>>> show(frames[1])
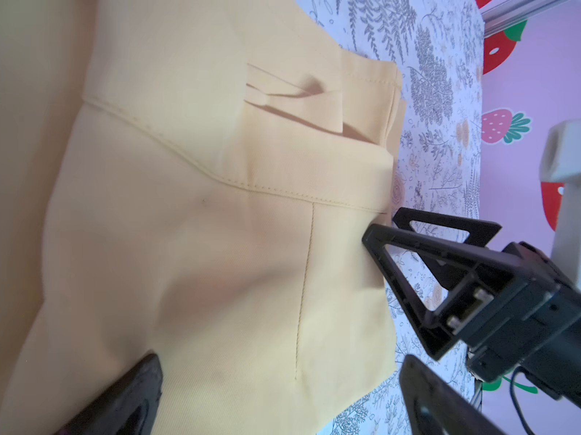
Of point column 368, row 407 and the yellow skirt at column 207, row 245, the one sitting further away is point column 368, row 407.
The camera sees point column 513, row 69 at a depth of 19.9 inches.
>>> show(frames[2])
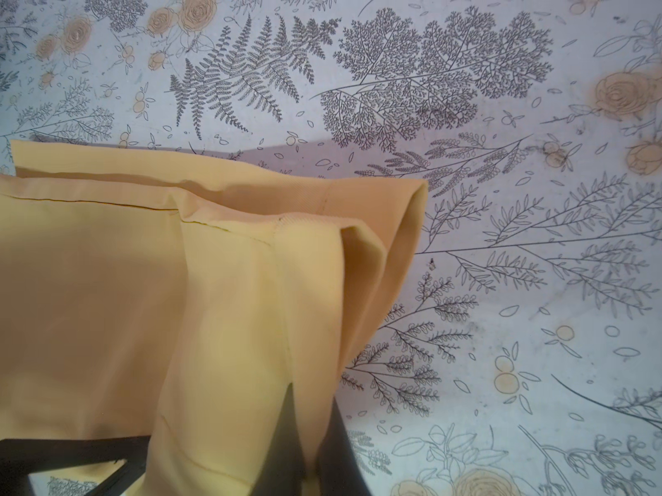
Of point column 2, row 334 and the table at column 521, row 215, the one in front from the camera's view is the table at column 521, row 215.
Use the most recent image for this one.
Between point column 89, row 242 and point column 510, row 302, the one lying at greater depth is point column 89, row 242.
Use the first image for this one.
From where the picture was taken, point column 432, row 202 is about 12.6 inches away.
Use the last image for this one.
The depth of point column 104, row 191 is 8.5 inches.
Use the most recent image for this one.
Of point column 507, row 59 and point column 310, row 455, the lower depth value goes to point column 310, row 455.
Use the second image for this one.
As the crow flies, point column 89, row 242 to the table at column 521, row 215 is 12.6 inches.
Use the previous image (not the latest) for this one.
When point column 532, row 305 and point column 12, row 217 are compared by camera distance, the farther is point column 532, row 305.
